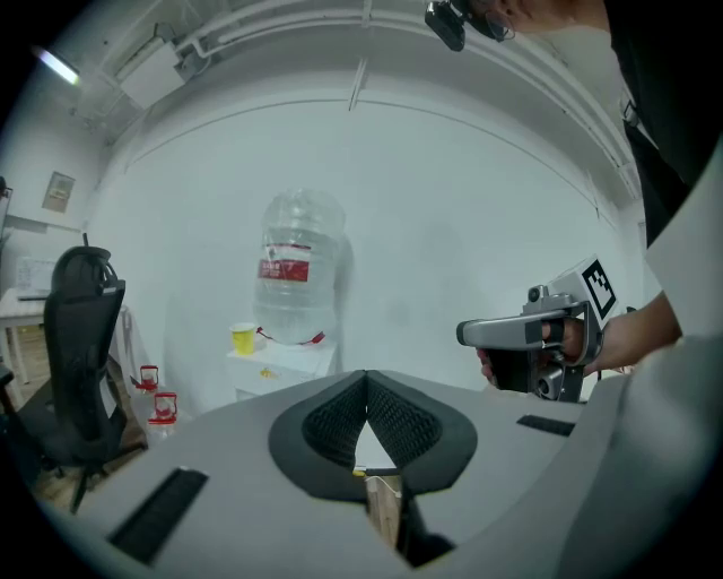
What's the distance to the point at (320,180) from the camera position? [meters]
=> Around 0.689 meters
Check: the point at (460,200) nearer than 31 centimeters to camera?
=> No
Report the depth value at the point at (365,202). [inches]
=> Around 27.3 inches
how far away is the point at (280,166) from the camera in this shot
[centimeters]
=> Around 68.4 centimeters
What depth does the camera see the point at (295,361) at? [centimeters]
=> Around 42.6 centimeters
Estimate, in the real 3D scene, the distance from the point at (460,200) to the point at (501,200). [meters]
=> Around 0.282 meters
